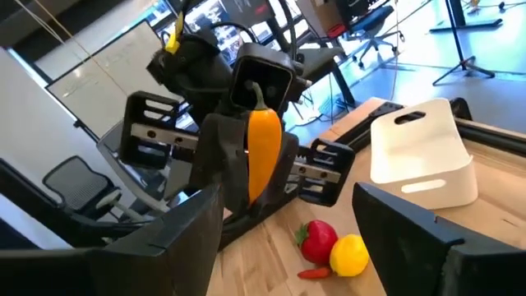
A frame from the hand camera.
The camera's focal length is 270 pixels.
breadth of the red fruit at [316, 238]: 2.4 inches
the red fruit at [316, 238] camera distance: 16.6 inches
the yellow fruit at [349, 254] depth: 15.2 inches
